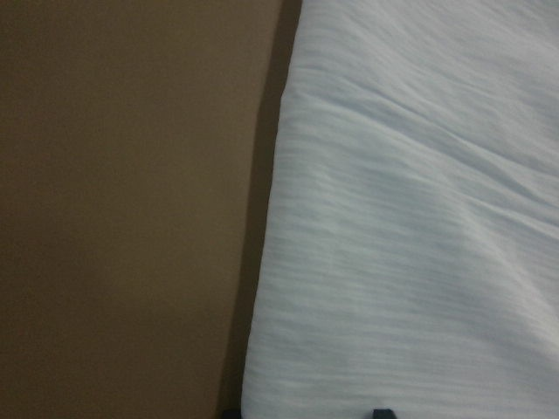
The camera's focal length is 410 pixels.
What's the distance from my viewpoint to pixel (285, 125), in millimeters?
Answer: 167
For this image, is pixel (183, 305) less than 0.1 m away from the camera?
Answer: no
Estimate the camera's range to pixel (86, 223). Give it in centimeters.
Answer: 14.4
